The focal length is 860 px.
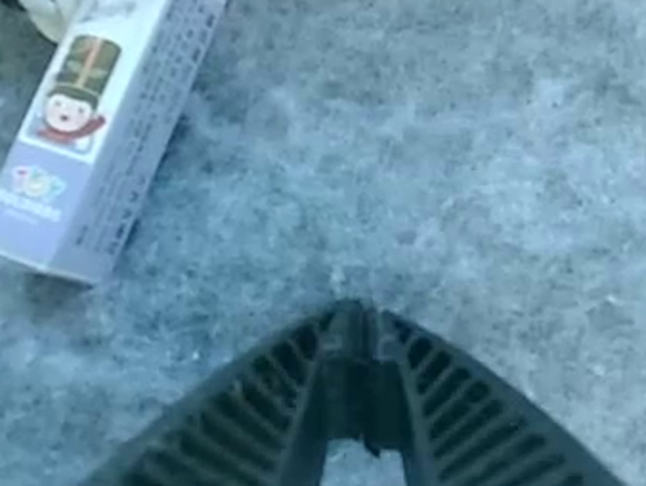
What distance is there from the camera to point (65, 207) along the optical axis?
0.135m

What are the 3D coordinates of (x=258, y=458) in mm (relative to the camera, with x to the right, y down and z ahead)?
(-7, 24, 100)

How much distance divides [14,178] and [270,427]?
62mm

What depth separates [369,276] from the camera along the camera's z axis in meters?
0.140

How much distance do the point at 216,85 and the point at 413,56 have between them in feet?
0.113

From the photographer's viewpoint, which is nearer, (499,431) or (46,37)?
(499,431)

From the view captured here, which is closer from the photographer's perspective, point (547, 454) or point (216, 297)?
point (547, 454)

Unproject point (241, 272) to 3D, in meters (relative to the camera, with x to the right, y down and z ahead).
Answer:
(-0.013, 0.005, 0.144)

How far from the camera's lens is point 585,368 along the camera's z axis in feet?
0.435

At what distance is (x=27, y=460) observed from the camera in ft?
0.483

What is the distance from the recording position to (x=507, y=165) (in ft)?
0.459

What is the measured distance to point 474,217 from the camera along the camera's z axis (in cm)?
13.9

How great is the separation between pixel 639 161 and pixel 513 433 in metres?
0.059

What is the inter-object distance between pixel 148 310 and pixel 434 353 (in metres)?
0.053

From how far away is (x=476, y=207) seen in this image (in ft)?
0.456

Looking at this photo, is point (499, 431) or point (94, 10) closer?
point (499, 431)

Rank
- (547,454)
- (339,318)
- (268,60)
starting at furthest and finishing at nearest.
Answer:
(268,60) > (339,318) > (547,454)

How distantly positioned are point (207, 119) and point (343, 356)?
5.3cm

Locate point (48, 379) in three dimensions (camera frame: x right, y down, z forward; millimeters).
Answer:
(-44, 22, 148)

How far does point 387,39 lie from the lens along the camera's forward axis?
0.147 metres

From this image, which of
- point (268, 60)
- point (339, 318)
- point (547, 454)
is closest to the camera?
point (547, 454)

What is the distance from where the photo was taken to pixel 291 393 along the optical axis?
0.112m
